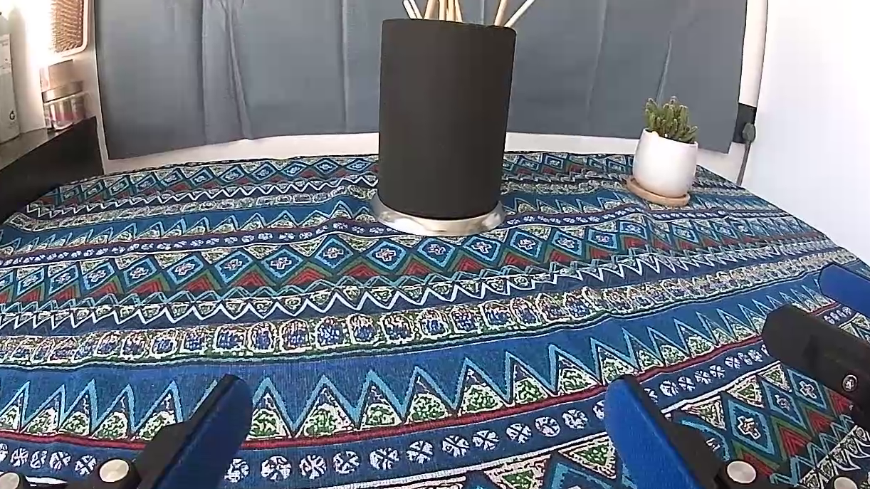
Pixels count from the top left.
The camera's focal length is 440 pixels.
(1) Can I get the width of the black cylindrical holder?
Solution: 0.100 metres
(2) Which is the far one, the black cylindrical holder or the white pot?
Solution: The white pot
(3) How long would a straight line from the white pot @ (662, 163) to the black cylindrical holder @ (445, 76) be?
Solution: 0.295 metres
